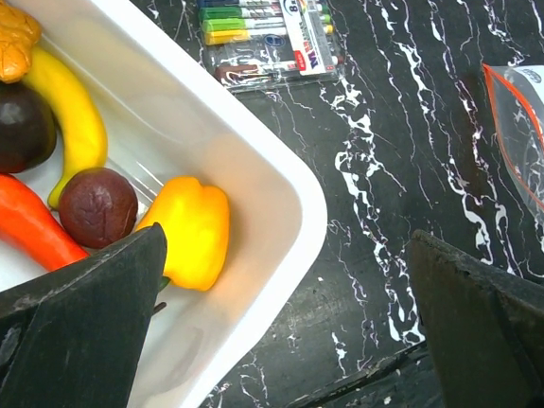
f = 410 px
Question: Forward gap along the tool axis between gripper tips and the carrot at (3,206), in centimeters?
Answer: 8.6 cm

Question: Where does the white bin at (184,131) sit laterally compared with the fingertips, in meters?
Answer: 0.075 m to the left

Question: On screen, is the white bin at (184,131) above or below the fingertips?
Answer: above

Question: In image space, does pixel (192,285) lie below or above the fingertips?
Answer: below

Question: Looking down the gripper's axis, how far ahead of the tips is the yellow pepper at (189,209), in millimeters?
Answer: 99 mm

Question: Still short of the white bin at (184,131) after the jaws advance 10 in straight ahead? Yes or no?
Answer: no

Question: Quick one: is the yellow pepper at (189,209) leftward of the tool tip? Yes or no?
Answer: yes

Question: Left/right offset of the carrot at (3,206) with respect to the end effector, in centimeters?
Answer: 19.8 cm to the left

